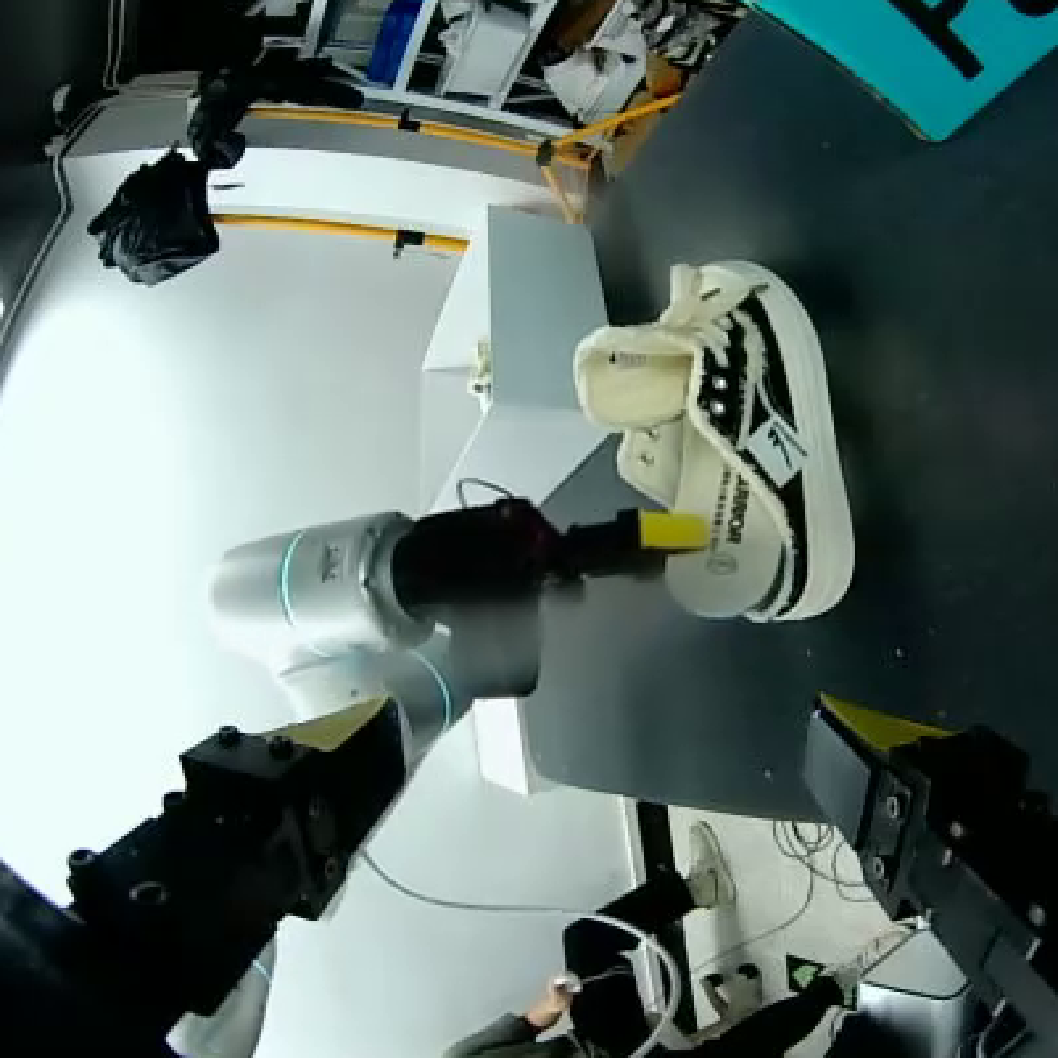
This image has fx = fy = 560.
[request] How far off is the shoe from whoever took this picture?
[reply] 29.7 cm
[request] Is the shoe small enough across to fit a 7.2 cm opening?
[reply] No
